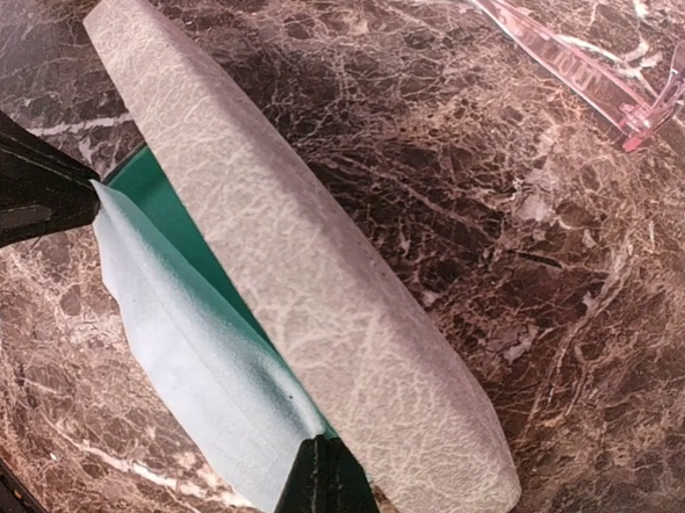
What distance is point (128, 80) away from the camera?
0.245 feet

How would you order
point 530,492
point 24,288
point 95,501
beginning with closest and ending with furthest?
1. point 530,492
2. point 95,501
3. point 24,288

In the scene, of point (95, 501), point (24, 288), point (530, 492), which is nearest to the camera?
point (530, 492)

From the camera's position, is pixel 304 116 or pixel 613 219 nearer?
pixel 613 219

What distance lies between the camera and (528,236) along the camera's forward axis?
0.441ft

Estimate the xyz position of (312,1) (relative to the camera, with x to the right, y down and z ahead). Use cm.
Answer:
(-1.3, -12.5, 16.8)

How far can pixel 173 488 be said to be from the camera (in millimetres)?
142

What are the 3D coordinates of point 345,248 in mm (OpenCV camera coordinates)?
(0, -1, 62)

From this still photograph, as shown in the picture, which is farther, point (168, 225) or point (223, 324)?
point (168, 225)

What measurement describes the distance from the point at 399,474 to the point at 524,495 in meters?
0.10

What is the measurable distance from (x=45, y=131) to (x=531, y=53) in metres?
0.27

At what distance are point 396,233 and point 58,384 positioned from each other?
181 mm

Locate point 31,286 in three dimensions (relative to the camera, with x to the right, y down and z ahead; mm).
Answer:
(-172, 17, 174)

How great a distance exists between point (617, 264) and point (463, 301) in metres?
0.06

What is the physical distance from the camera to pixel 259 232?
0.204 ft

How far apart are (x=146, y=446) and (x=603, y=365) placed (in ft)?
0.62

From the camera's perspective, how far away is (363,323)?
57mm

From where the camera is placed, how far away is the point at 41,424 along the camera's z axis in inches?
6.30

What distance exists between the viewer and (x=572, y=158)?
13.5 cm

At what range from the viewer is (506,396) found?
0.417 ft

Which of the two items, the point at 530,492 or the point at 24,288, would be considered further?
the point at 24,288

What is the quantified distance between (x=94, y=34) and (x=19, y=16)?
1.059 feet

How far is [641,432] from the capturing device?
0.11 m
